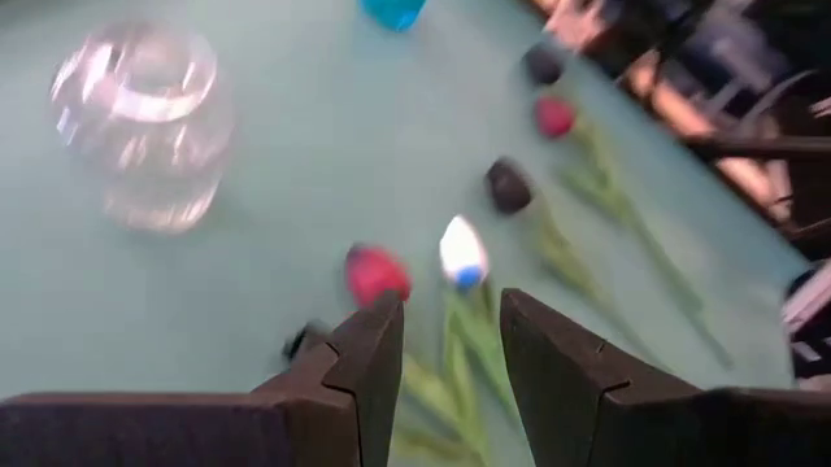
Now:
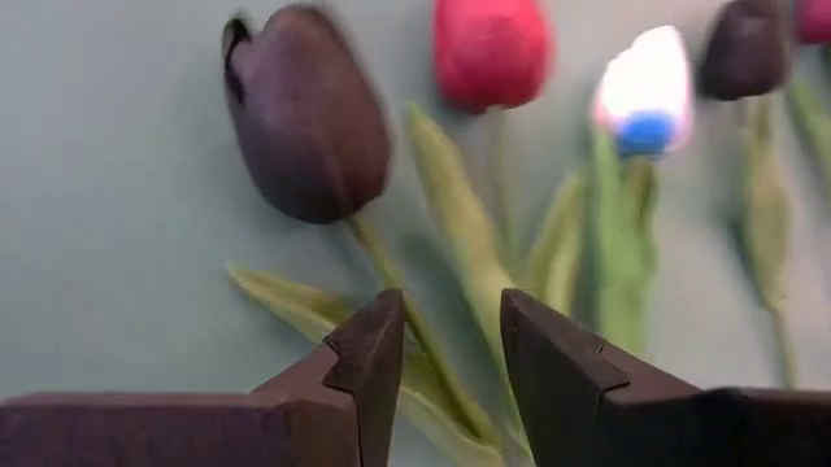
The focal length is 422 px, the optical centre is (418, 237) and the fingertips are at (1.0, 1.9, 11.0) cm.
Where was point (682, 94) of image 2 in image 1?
[476, 252]
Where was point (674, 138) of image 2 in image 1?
[482, 273]
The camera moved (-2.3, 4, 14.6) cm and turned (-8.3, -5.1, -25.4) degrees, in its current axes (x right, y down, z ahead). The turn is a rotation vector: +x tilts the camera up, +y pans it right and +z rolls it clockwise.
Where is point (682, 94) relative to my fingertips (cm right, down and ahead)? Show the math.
Same point in image 1: (476, 252)
Lens distortion: small
With the camera's turn undone = (476, 252) rotated by (8.3, 5.1, 25.4) degrees = (515, 225)
Shift in x = 515 - 682 = -167 px
Pixels from centre = 515 - 418 = 97 px
Depth = (focal length * move right - pixels from centre * move ahead) / shift = (422 * (-2.3) - 97 * 14.6) / (-167) = (-970.6 - 1416.2) / (-167) = -2386.8 / (-167) = 14.3 cm
Right of the camera: about 9.1 cm
Down from the camera: about -4.9 cm
Offset = (right, down, depth) - fingertips = (9.1, -4.9, 14.3) - (1.0, 1.9, 11.0) = (8.1, -6.8, 3.3) cm
Between the fingers? no
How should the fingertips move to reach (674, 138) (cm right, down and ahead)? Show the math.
Same point in image 1: (482, 273)
Lens distortion: small
With the camera's turn undone = (482, 273) rotated by (8.3, 5.1, 25.4) degrees = (511, 246)
Shift in x = 511 - 674 = -163 px
Pixels from centre = 511 - 418 = 93 px
Depth = (focal length * move right - pixels from centre * move ahead) / shift = (422 * (-2.3) - 93 * 14.6) / (-163) = (-970.6 - 1357.8) / (-163) = -2328.4 / (-163) = 14.3 cm
Right of the camera = (x - centre x) * depth / focal length = (674 - 418) * 14.3 / 422 = 8.7 cm
Down from the camera = (y - centre y) * depth / focal length = (138 - 237) * 14.3 / 422 = -3.4 cm
Offset = (right, down, depth) - fingertips = (8.7, -3.4, 14.3) - (1.0, 1.9, 11.0) = (7.7, -5.3, 3.3) cm
Between the fingers? no
